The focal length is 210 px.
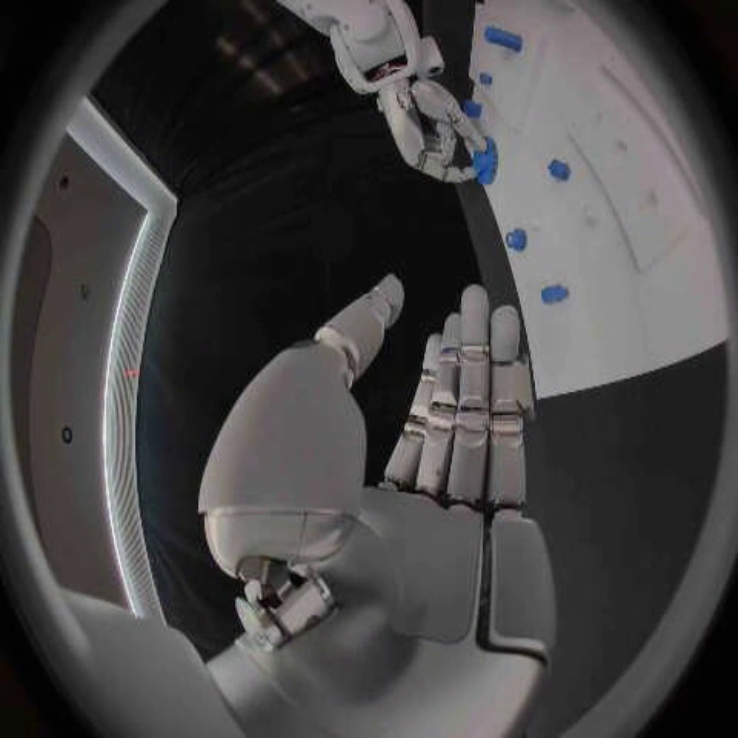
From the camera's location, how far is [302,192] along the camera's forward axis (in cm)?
83.1

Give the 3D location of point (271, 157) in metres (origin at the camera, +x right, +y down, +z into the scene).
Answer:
(-0.613, -1.032, 0.916)

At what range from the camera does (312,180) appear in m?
0.833

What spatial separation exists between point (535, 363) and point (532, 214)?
145mm

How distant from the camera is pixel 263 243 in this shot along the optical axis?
81.7 centimetres

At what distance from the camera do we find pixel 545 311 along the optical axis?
18.9 centimetres

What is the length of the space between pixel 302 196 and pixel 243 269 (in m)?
0.388

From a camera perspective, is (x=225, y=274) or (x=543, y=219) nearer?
(x=543, y=219)

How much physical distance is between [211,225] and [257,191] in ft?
1.096

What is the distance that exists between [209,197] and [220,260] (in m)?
0.577

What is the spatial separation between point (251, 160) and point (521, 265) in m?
1.553

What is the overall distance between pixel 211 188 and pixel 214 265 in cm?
65.3

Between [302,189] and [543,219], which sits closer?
[543,219]

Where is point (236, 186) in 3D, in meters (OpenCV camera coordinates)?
(-0.837, -0.906, 0.921)

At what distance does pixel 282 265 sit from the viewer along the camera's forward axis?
30.56 inches

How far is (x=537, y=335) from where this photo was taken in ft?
0.686

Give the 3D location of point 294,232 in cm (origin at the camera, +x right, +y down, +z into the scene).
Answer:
(-34.2, -48.3, 79.6)

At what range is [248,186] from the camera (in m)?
0.902

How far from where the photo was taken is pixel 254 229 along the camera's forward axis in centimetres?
84.3

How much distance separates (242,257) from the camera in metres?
0.824
